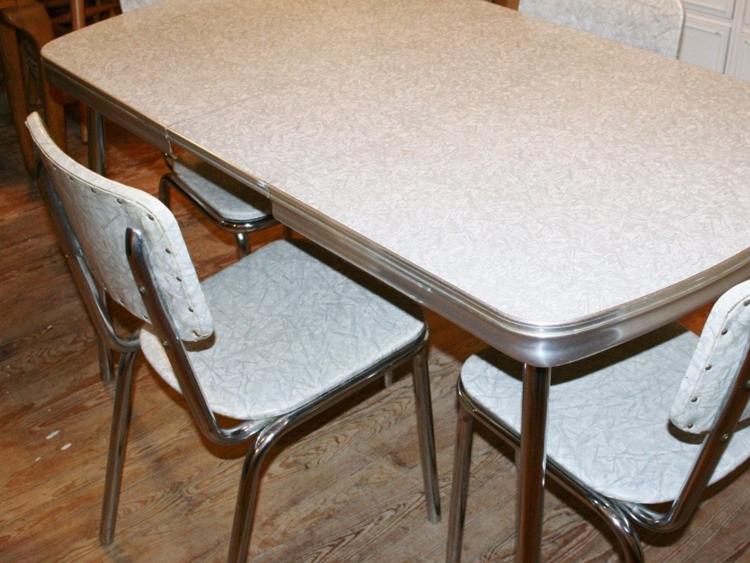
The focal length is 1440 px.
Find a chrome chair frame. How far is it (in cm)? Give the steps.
Position in the image: (199, 404)
Endpoints: (37, 181), (433, 521)
Size in the image = sqrt((433 - 37)^2 + (521 - 181)^2) = 522 px
Real size: about 76.2 cm
Distance from the camera = focal length * real size / size in the image = 1440 * 76.2 / 522 = 210.2 cm
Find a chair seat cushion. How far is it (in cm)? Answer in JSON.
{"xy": [614, 414], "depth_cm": 203.2}
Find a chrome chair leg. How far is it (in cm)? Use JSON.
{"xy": [241, 538], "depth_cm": 211.2}
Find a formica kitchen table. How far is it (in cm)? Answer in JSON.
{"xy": [478, 163], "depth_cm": 203.1}
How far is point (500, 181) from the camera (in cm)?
198.8
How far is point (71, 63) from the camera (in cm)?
234.4
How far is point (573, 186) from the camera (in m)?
1.976
